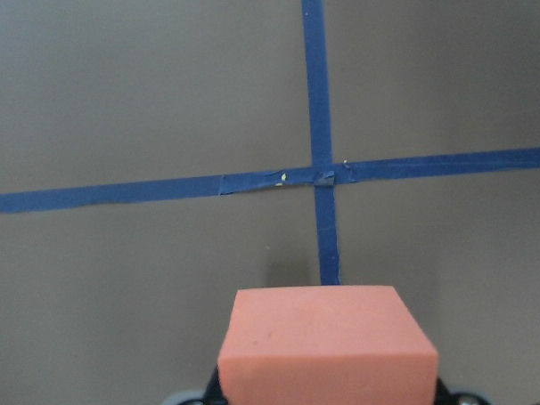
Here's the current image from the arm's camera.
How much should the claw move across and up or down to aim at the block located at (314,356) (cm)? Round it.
0 cm left / 2 cm up
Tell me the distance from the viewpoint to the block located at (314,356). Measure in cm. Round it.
12 cm
